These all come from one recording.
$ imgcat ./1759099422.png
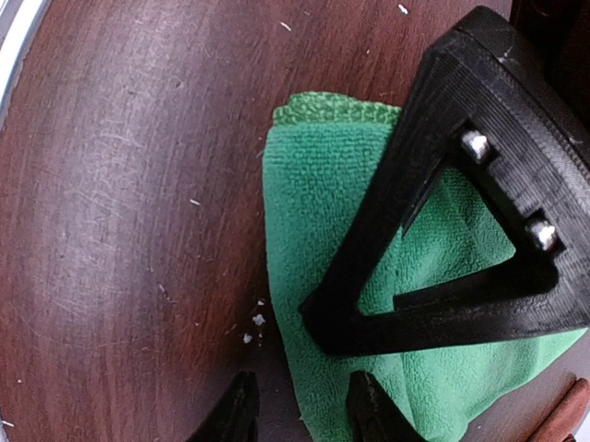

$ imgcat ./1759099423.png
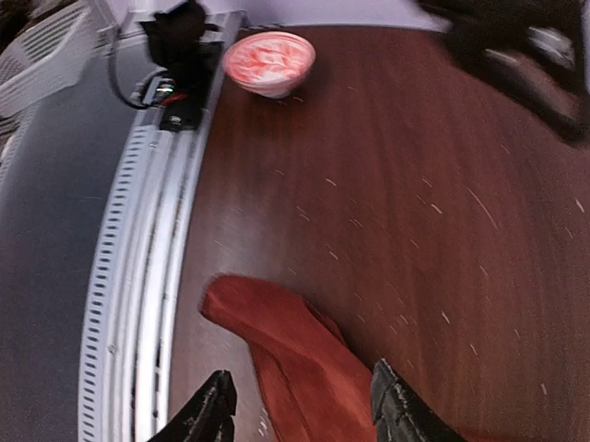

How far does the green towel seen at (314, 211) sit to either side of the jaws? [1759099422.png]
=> 0.2 cm to the right
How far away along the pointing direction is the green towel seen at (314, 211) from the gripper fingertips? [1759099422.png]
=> 0.9 cm
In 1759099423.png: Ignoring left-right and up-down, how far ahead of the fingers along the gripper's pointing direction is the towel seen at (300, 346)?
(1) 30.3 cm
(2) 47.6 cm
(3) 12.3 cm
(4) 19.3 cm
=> 3
